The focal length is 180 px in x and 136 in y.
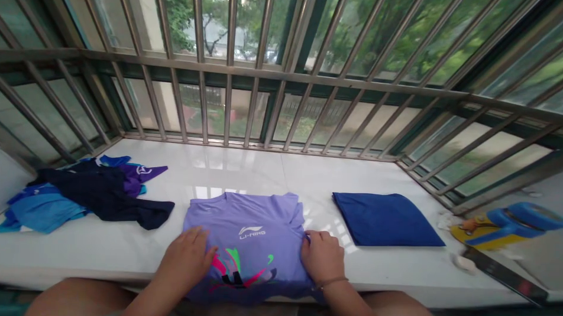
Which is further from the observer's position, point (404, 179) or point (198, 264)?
point (404, 179)

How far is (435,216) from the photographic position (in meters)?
0.759

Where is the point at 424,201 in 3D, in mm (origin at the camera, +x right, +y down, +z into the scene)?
(595, 250, 880)

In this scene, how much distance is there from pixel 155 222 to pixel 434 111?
1.194 meters

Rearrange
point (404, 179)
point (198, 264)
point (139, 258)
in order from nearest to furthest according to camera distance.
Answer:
point (198, 264), point (139, 258), point (404, 179)

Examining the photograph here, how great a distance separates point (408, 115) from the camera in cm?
90.7

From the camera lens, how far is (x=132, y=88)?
1.751 metres

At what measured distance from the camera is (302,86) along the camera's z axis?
74.2 centimetres

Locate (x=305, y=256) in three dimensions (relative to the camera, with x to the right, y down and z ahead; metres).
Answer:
(0.058, 0.329, 0.458)

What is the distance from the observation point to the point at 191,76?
68.4cm

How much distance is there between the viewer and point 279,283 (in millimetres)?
416

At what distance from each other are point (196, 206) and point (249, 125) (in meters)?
0.520

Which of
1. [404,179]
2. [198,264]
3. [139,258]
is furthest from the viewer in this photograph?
[404,179]

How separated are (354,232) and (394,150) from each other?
0.744 metres

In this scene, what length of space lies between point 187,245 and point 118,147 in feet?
2.836

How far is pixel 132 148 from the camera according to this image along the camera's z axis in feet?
2.779

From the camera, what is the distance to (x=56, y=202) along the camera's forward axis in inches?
14.63

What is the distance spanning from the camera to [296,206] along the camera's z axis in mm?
623

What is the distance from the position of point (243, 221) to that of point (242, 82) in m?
0.657

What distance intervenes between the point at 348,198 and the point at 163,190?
1.197 metres

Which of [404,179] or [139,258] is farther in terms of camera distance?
[404,179]

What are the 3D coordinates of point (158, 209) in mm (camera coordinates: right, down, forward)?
(-357, 198, 468)
